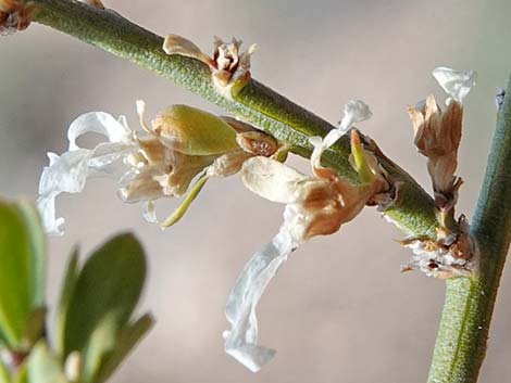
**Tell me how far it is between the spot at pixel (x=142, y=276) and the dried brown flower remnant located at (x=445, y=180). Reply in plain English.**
The distance separating the spot at pixel (x=142, y=276) and the dried brown flower remnant located at (x=445, y=180) is roughly 0.9 inches.

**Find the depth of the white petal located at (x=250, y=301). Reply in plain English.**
The white petal located at (x=250, y=301) has a depth from the camera of 2.3 inches.

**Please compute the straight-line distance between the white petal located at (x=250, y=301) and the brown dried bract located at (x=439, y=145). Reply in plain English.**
The real-world distance between the white petal located at (x=250, y=301) and the brown dried bract located at (x=439, y=145) is approximately 0.6 inches.

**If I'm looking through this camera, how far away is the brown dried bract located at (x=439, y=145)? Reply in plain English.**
Relative to the camera, the brown dried bract located at (x=439, y=145) sits at a depth of 2.5 inches.

